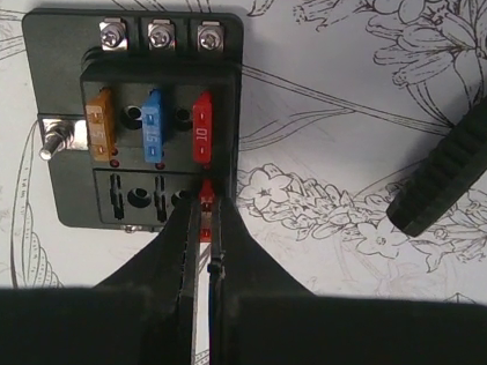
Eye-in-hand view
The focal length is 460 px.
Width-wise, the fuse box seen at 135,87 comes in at 7.0 centimetres.
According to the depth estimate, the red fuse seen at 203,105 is 13.5 centimetres from the camera.
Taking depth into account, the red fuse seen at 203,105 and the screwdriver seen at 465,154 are 8.4 centimetres apart.
